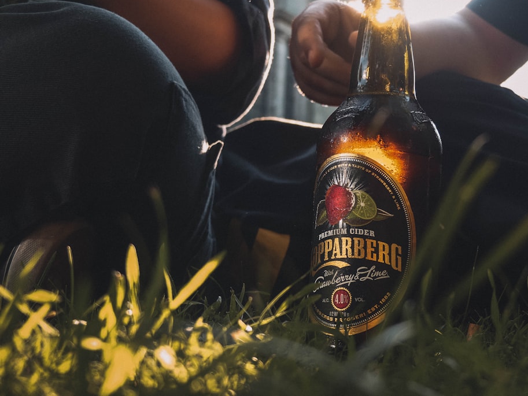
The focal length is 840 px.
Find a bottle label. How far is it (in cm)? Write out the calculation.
Location: (359, 242)
Opposite edges: (357, 332), (361, 156)
Size in the image = √((361 - 357)² + (332 - 156)²) = 176 px
Real size ≈ 10.5 cm
Depth = focal length · real size / size in the image = 840 · 10.5 / 176 = 50.1 cm
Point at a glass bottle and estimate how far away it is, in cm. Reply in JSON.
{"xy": [373, 177], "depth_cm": 50.9}
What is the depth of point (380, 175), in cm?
51.0
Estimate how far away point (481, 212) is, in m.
0.553
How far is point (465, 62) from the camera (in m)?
0.734
